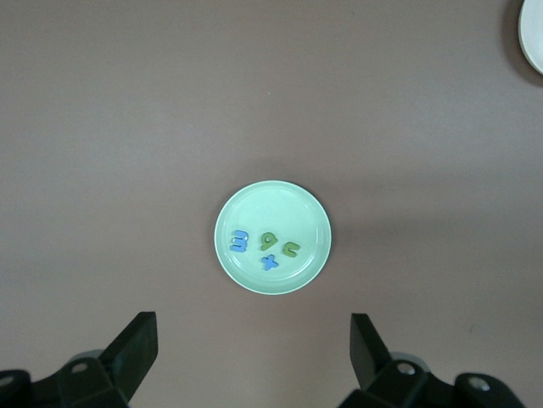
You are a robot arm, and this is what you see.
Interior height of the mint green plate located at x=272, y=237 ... 2 centimeters
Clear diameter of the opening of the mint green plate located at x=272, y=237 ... 19 centimeters
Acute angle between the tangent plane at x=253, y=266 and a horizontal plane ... 1°
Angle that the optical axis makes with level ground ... 83°
